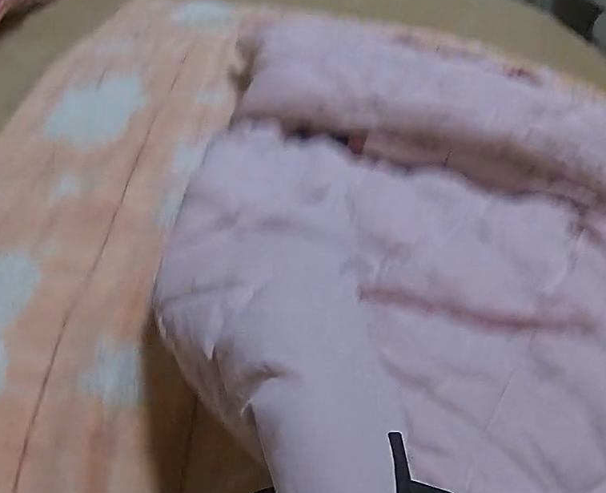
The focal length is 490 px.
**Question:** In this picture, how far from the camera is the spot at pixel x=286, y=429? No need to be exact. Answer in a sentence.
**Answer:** The spot at pixel x=286, y=429 lies at roughly 4 inches from the camera.

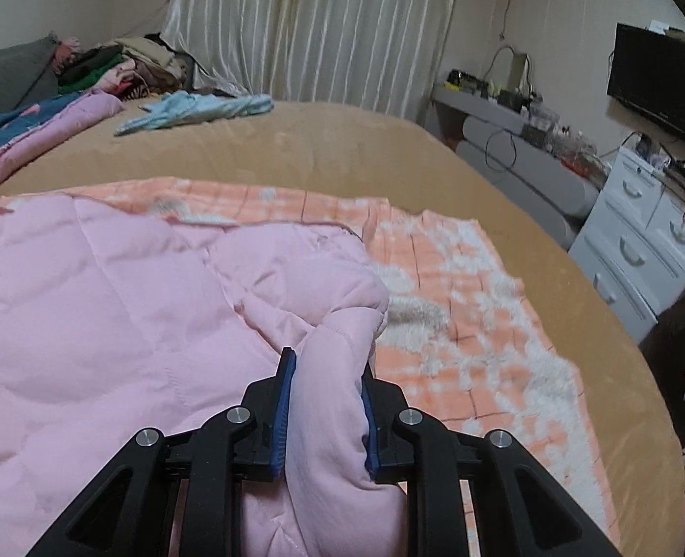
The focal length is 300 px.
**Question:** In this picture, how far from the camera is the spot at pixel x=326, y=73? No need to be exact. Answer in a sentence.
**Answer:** The spot at pixel x=326, y=73 lies at roughly 78 inches from the camera.

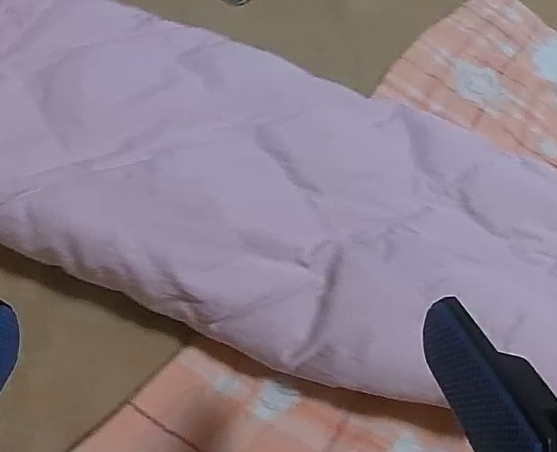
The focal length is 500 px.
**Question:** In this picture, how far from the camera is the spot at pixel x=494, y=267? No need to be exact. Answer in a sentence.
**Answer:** The spot at pixel x=494, y=267 lies at roughly 9 inches from the camera.

